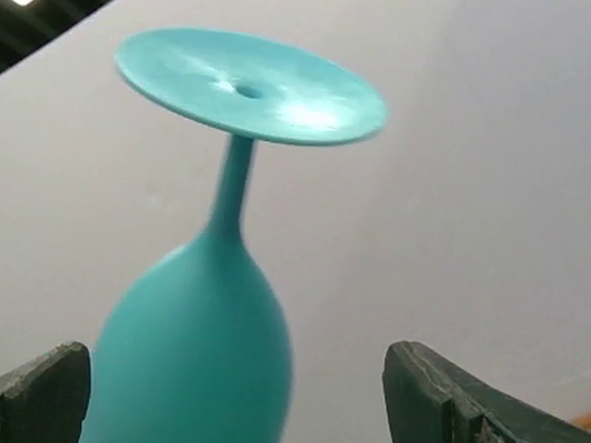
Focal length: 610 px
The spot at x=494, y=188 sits 65.0 cm from the camera.
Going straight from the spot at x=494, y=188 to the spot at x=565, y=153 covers 7.8 cm.
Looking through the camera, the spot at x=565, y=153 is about 64.2 cm away.
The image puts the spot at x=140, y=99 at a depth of 70.5 cm.
